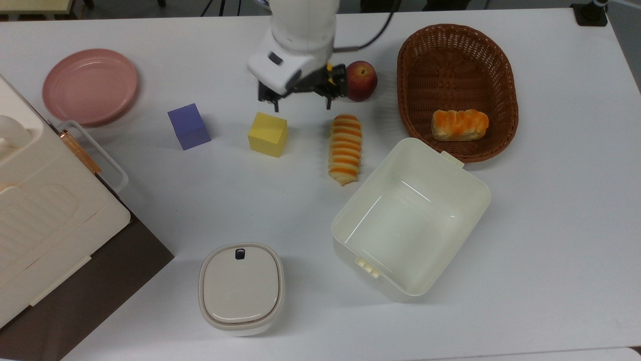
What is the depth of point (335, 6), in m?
0.540
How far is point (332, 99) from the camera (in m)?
0.762
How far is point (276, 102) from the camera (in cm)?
76.1
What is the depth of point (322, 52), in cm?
60.0
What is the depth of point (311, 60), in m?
0.599
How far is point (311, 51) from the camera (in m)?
0.589
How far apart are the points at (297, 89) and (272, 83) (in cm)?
12.4
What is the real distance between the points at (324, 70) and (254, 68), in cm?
11.8
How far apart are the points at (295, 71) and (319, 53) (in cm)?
4.2
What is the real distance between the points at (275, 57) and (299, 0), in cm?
10.4
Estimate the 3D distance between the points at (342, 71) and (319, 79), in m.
0.054
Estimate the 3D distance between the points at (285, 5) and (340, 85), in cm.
22.8
